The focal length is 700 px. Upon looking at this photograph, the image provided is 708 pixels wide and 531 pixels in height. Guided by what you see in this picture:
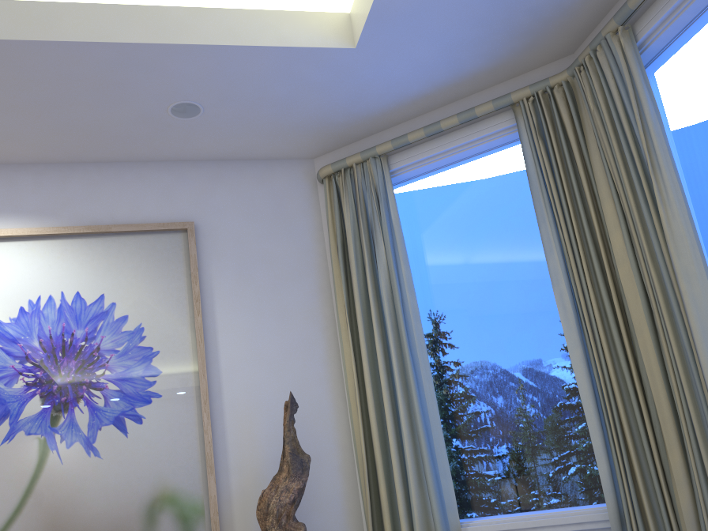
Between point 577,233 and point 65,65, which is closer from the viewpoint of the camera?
point 65,65

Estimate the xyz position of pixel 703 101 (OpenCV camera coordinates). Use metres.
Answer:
(1.10, -0.52, 2.24)

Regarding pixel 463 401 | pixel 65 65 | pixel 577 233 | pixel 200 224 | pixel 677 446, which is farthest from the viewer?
pixel 200 224

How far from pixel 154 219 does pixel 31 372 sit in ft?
2.64

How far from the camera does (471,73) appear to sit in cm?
281

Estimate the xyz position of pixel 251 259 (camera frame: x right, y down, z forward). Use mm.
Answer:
(-449, -25, 3071)

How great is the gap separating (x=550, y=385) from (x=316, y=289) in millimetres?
1076

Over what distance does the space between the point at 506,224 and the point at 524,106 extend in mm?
462

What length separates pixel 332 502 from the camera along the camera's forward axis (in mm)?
2803

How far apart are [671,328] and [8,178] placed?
262 centimetres

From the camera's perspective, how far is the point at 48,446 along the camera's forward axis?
262 centimetres

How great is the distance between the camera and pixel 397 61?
8.72 feet

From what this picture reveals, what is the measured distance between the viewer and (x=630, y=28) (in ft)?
7.90

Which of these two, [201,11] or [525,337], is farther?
[525,337]

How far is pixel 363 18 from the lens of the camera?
8.00 feet

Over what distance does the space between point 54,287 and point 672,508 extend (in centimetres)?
242

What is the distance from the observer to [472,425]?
274cm

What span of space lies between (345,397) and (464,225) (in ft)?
2.89

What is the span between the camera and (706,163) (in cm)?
224

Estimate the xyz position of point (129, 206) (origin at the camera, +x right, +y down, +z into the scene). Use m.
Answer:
(-0.97, -0.25, 3.02)

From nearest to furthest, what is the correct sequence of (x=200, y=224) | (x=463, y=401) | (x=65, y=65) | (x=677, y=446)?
(x=677, y=446) < (x=65, y=65) < (x=463, y=401) < (x=200, y=224)

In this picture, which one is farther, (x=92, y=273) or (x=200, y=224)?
(x=200, y=224)

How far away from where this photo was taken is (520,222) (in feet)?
9.26
